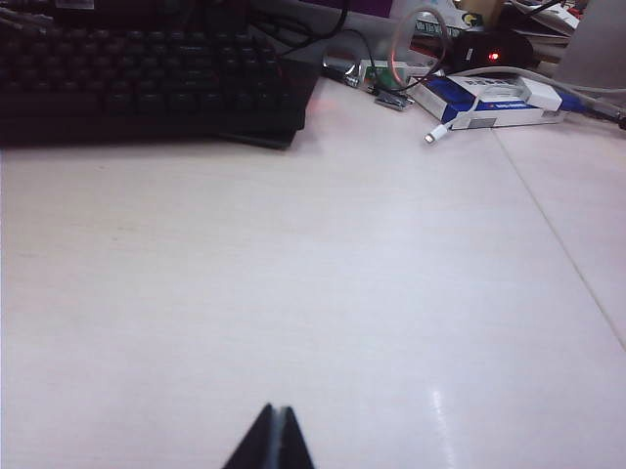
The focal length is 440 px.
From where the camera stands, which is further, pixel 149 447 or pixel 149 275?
pixel 149 275

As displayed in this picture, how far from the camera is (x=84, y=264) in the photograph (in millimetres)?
268

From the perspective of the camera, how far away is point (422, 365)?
25.0 centimetres

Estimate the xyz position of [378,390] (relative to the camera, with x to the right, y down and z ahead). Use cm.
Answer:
(3.0, 8.1, 23.4)

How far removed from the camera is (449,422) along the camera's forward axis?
0.226 m

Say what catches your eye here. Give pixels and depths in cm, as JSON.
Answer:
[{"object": "keyboard", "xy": [148, 79], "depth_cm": 37.3}, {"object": "box", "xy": [493, 103], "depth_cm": 52.2}]

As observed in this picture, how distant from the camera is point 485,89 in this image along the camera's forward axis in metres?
0.548

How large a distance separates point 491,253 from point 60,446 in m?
0.293

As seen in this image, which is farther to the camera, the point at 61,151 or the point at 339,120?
the point at 339,120

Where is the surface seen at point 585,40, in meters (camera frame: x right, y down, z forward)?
(0.330, -0.244, 0.556)

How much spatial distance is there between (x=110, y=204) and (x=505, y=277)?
0.285m

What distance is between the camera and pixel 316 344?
250 millimetres

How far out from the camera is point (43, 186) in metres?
0.316

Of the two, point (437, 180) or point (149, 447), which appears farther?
point (437, 180)

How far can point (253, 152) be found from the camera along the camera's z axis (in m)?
0.396

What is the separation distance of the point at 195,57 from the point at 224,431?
13.09 inches

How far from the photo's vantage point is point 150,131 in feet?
1.184

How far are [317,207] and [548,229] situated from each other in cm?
19.7
